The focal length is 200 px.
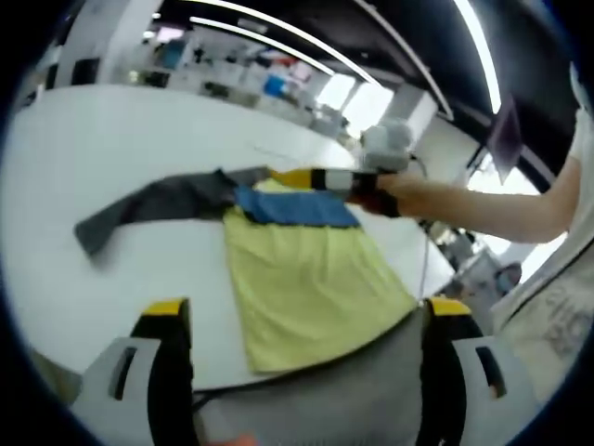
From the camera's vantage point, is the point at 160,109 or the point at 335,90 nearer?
the point at 160,109

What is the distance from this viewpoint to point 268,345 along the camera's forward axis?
0.602 ft

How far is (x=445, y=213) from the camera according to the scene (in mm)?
235

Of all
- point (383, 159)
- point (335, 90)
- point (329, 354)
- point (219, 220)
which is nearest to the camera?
point (329, 354)

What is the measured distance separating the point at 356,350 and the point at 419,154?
5326 mm

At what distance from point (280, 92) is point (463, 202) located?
2632 millimetres

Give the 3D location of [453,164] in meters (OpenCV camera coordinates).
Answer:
(3.600, -1.279, 3.666)

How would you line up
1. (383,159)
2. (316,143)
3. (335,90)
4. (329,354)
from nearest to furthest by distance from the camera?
1. (329,354)
2. (383,159)
3. (316,143)
4. (335,90)

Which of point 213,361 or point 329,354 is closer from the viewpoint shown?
point 213,361

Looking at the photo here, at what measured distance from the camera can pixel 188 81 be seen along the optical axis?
4.991 ft

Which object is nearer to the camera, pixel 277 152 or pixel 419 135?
pixel 277 152

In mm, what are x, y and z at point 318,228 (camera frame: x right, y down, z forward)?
(29, 21, 408)

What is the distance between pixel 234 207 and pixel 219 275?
12.7cm

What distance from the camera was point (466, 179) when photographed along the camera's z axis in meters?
0.894

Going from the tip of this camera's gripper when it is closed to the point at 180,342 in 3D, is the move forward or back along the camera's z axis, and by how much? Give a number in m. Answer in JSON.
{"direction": "back", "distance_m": 0.066}

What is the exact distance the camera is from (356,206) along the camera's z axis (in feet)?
2.025

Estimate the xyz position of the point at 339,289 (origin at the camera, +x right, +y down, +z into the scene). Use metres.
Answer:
(0.056, 0.117, 0.305)

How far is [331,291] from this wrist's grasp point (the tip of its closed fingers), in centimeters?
18.6

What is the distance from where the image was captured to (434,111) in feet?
11.616

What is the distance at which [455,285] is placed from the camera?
41.06 inches

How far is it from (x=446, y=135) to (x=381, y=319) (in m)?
5.373

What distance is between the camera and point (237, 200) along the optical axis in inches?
13.01

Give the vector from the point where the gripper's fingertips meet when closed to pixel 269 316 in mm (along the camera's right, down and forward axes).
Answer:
(-39, 66, 87)

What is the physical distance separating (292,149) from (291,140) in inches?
4.26

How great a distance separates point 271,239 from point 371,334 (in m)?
0.225

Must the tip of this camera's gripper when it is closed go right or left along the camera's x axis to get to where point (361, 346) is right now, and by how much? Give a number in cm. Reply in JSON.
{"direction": "right", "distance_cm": 8.5}

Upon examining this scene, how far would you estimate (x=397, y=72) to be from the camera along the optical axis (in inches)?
135.97
